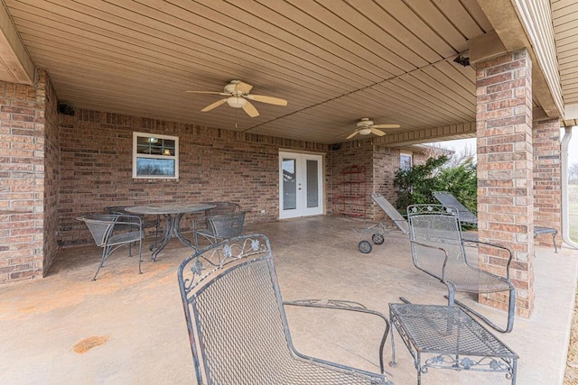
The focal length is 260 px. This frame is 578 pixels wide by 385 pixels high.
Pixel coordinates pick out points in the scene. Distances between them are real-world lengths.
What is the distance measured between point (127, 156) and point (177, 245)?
2127 mm

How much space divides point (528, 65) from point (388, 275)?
239cm

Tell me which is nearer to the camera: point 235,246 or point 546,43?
point 546,43

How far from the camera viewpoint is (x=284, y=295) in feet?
8.30

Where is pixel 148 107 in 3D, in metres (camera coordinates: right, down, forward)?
(-2.53, -1.53, 4.66)

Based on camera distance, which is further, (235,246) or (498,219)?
(235,246)

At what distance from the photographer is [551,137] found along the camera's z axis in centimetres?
450

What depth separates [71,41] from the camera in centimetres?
252

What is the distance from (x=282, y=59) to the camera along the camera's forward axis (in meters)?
2.94

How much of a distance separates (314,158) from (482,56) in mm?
6329

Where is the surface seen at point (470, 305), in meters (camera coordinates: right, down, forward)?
(1.64, 1.02, 2.34)

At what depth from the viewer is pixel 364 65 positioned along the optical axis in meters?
3.11

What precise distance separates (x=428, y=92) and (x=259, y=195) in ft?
15.4

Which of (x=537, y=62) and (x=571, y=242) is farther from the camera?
(x=571, y=242)

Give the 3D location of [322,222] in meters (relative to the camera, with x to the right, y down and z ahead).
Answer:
(0.94, 0.83, 7.21)

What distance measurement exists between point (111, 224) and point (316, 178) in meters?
6.43

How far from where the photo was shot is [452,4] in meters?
2.08

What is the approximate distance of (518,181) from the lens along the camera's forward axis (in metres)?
2.13

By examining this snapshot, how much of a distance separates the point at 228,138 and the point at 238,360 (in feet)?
19.6

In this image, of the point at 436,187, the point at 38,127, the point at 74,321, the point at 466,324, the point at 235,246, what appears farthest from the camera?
the point at 436,187

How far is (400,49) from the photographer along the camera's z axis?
2.74 m

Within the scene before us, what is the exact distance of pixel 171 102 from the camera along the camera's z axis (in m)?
4.34

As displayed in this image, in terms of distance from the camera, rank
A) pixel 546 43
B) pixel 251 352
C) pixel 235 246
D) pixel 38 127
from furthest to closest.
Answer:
pixel 235 246 > pixel 38 127 > pixel 546 43 > pixel 251 352
